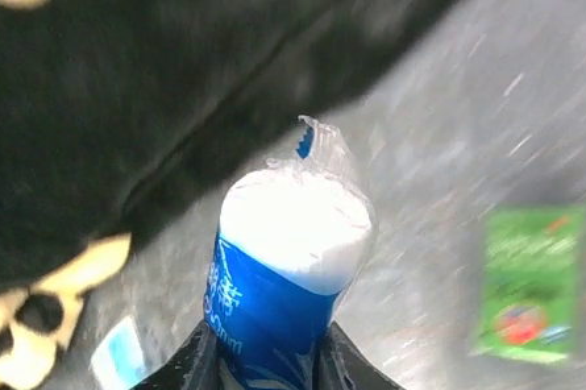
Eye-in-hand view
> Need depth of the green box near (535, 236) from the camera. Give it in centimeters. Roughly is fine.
22
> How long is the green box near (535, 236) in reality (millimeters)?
59
